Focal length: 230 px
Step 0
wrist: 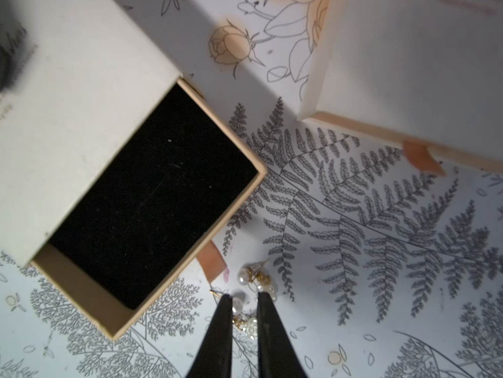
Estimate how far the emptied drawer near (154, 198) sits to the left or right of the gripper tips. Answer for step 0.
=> Left: 3.8 cm.
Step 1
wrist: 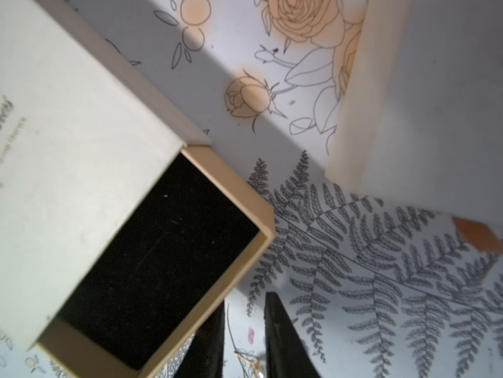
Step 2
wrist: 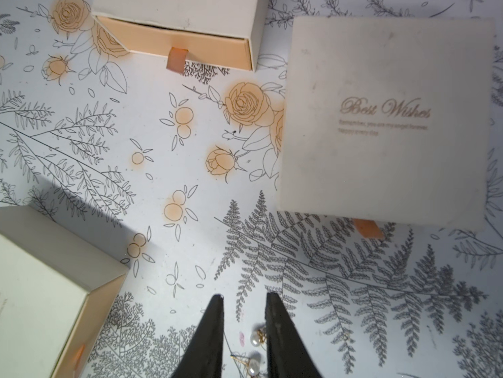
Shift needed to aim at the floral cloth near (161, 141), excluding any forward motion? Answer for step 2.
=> Left: 5.6 cm, up: 3.9 cm.
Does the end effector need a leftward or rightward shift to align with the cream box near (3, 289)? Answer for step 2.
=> Left.
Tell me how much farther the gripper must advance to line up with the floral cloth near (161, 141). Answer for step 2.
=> Approx. 8.5 cm.
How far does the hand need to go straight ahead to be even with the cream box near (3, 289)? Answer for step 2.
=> Approx. 2.2 cm.
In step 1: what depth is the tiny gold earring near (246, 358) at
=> Approx. 11.5 cm.
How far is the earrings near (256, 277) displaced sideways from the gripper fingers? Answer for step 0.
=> Right: 0.7 cm.
